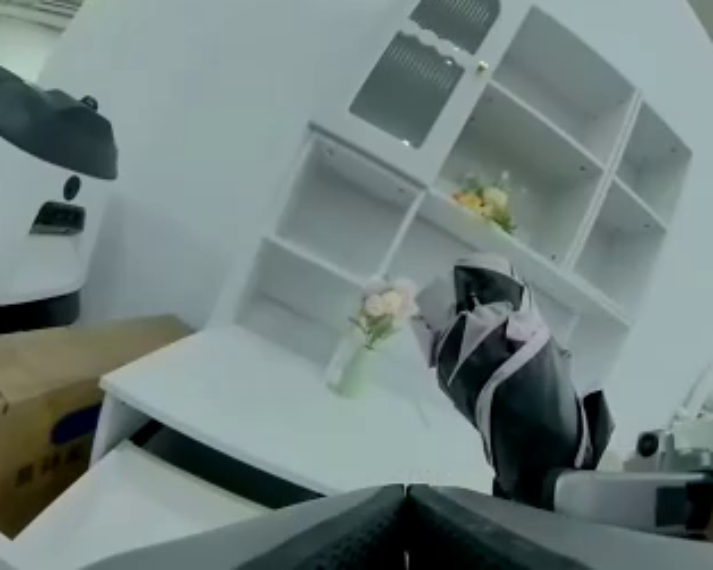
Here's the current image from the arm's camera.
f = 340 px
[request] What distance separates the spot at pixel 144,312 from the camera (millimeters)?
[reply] ~1036 mm
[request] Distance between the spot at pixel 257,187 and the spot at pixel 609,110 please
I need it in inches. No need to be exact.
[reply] ~45 in
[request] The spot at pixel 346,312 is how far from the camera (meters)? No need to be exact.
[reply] ~1.04 m
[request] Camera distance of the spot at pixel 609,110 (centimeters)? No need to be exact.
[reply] ~89 cm
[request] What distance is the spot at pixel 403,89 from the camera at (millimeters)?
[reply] ~764 mm
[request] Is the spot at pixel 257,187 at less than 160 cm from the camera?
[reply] yes
